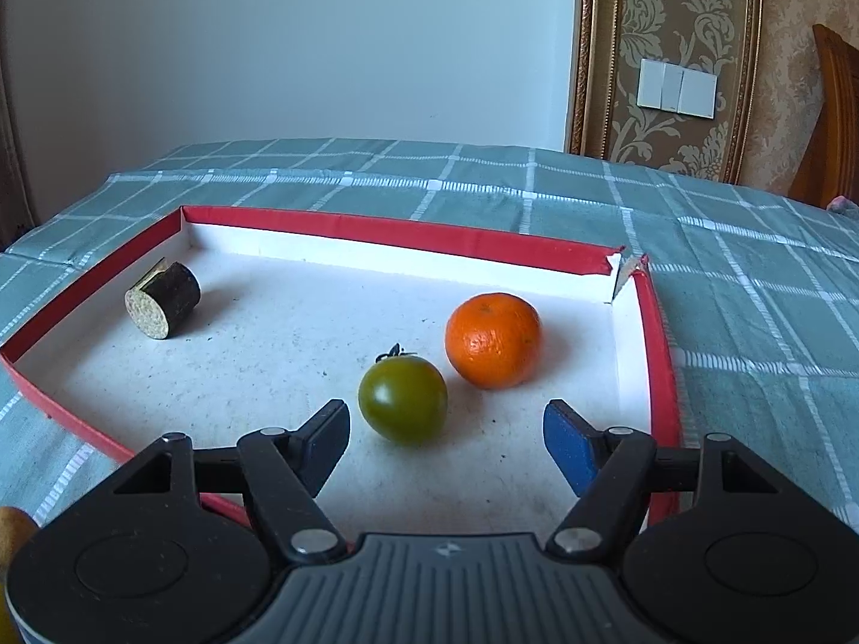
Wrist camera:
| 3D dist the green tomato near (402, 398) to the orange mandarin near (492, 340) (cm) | 4.6 |
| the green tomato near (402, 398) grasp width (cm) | 3.6 |
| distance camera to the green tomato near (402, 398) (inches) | 6.4 |
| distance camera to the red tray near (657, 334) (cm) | 19.0 |
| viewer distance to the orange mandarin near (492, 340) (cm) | 18.6 |
